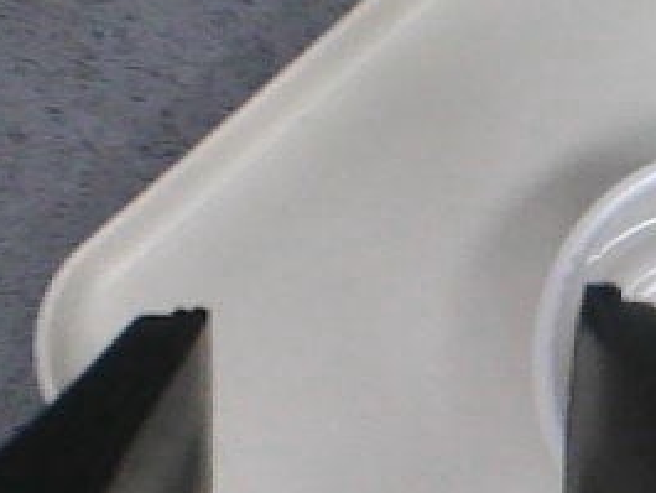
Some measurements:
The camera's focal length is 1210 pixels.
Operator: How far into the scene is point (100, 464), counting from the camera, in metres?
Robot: approximately 0.089 m
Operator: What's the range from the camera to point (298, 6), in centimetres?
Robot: approximately 36.1 cm
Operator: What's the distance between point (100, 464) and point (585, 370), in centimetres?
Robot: approximately 5.1 cm
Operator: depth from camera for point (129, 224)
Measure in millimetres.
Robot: approximately 349 mm
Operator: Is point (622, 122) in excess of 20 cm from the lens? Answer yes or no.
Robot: yes
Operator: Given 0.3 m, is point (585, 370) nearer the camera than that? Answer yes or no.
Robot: yes
